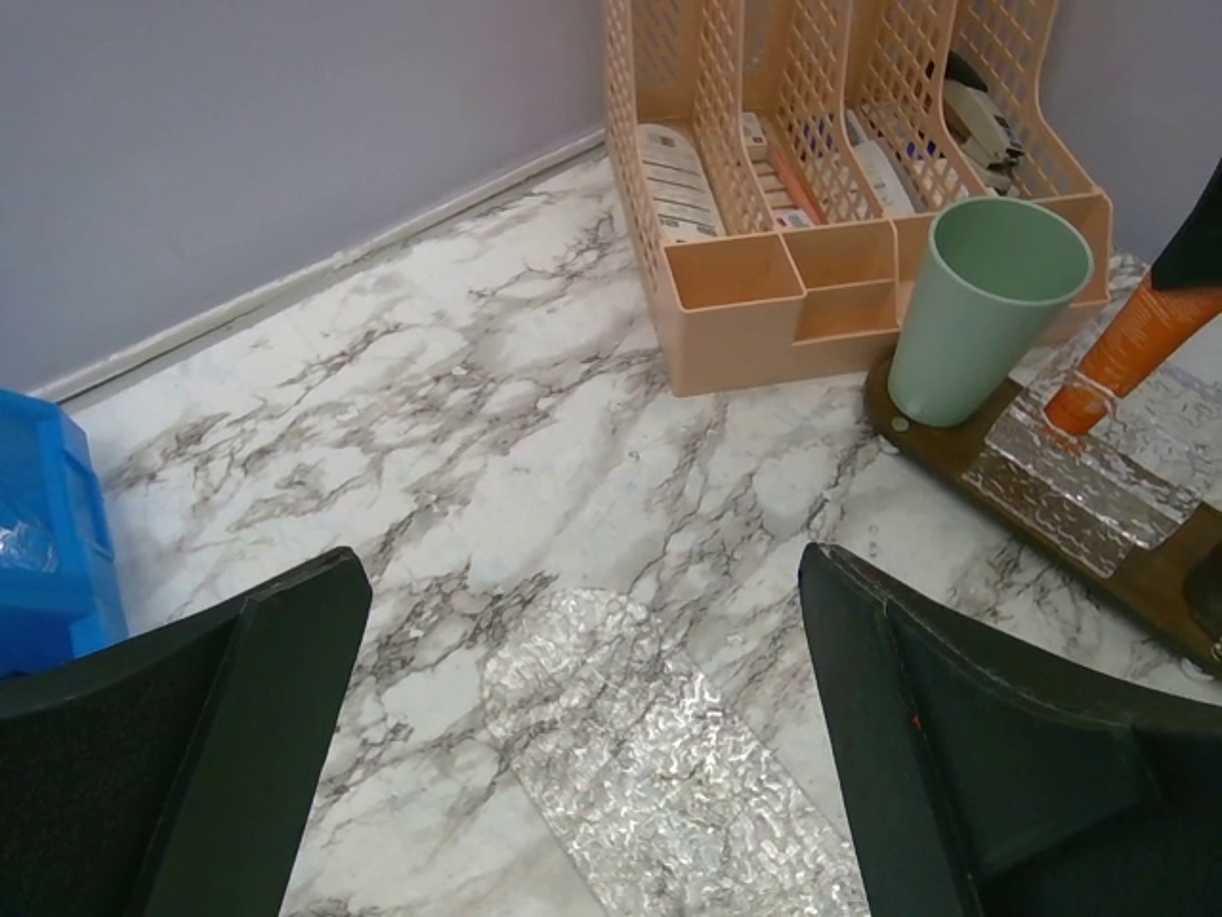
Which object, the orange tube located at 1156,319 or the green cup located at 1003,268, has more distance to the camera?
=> The green cup
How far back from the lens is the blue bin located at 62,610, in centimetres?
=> About 38.8 centimetres
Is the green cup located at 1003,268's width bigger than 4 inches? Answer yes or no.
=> No
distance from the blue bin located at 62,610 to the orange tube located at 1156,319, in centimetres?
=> About 58.8 centimetres
